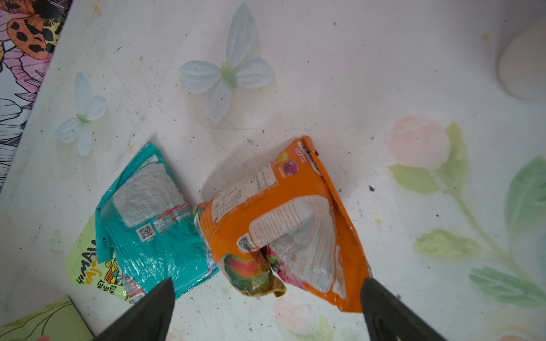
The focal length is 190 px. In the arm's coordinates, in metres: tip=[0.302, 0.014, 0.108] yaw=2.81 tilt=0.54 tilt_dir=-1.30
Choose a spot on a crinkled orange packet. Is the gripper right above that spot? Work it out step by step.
Crinkled orange packet: at (275, 222)
Where the gripper would land: (283, 256)
Error right in the picture ≈ -0.001 m
Error up in the picture ≈ 0.025 m
Picture right, in the arm's axes = (cos(yaw), sin(yaw)) = (cos(2.81), sin(2.81)) = (-0.946, 0.326)
Picture up, in the arm's axes = (-sin(yaw), cos(yaw)) = (-0.326, -0.946)
Move = error right × picture right + error up × picture up = -0.001 × (-0.946, 0.326) + 0.025 × (-0.326, -0.946) = (-0.007, -0.024) m
Goal = tip + move = (0.302, 0.014) + (-0.007, -0.024) = (0.295, -0.010) m
Distance to move = √((-0.007)² + (-0.024)²) = 0.025 m
Lined up (within 0.02 m)? 0.025 ≥ 0.02, so no
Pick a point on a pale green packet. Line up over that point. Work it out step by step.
Pale green packet: at (88, 272)
Where the gripper would land: (283, 256)
Error right in the picture ≈ -0.249 m
Error up in the picture ≈ -0.059 m
Picture right, in the arm's axes = (cos(yaw), sin(yaw)) = (cos(2.81), sin(2.81)) = (-0.946, 0.326)
Picture up, in the arm's axes = (-sin(yaw), cos(yaw)) = (-0.326, -0.946)
Move = error right × picture right + error up × picture up = -0.249 × (-0.946, 0.326) + (-0.059) × (-0.326, -0.946) = (0.255, -0.025) m
Goal = tip + move = (0.302, 0.014) + (0.255, -0.025) = (0.557, -0.011) m
Distance to move = √(0.255² + (-0.025)²) = 0.256 m
Already lined up (within 0.02 m)? 0.256 ≥ 0.02, so no
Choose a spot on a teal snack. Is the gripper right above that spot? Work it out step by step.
Teal snack: at (145, 228)
Where the gripper would land: (283, 256)
Error right in the picture ≈ -0.132 m
Error up in the picture ≈ 0.006 m
Picture right, in the arm's axes = (cos(yaw), sin(yaw)) = (cos(2.81), sin(2.81)) = (-0.946, 0.326)
Picture up, in the arm's axes = (-sin(yaw), cos(yaw)) = (-0.326, -0.946)
Move = error right × picture right + error up × picture up = -0.132 × (-0.946, 0.326) + 0.006 × (-0.326, -0.946) = (0.123, -0.049) m
Goal = tip + move = (0.302, 0.014) + (0.123, -0.049) = (0.425, -0.035) m
Distance to move = √(0.123² + (-0.049)²) = 0.132 m
Lined up (within 0.02 m)? 0.132 ≥ 0.02, so no
